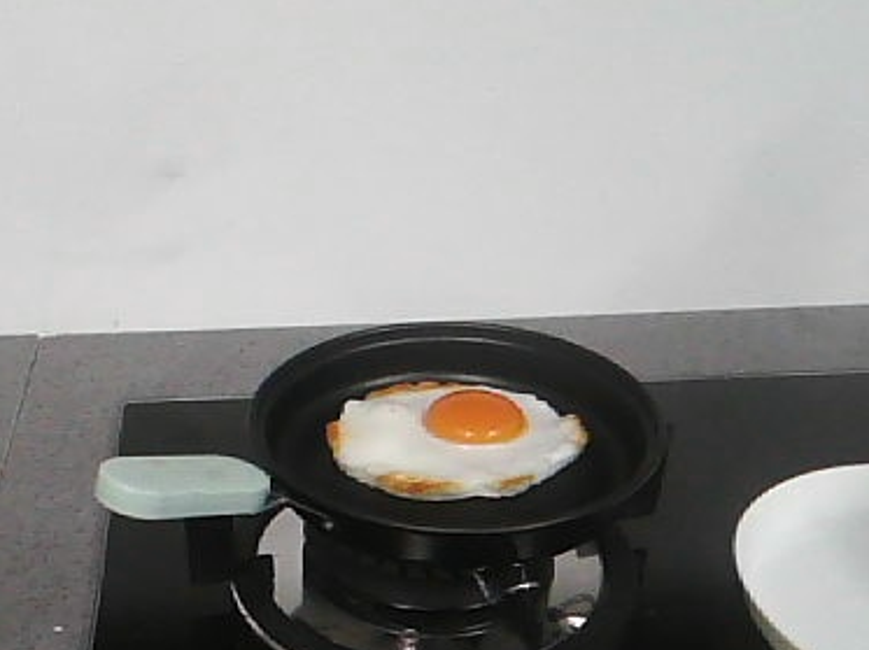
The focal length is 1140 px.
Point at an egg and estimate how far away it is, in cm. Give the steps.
Position in the image: (413, 439)
Opposite edges: (329, 441), (588, 441)
Size in the image = 588 − 329 = 259 px
Physical size ≈ 10.6 cm
Distance from the camera = focal length × physical size / size in the image = 1140 × 10.6 / 259 = 46.7 cm
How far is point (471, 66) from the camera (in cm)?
66.1
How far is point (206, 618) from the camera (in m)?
0.497
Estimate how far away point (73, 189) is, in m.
0.690
